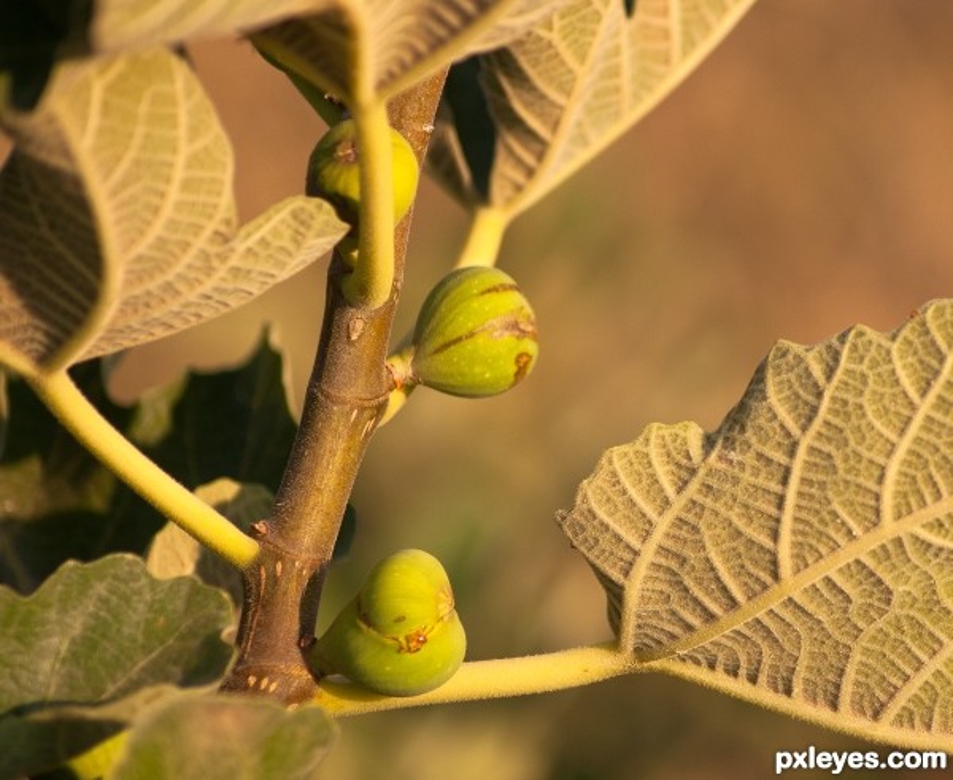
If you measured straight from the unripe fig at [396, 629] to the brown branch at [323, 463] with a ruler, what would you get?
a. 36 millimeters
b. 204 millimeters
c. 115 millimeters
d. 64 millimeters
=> a
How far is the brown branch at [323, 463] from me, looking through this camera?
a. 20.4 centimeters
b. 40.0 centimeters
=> b
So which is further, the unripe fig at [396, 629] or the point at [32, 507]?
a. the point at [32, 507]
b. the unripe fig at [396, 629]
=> a
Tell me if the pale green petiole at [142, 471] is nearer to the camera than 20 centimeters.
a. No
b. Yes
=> a
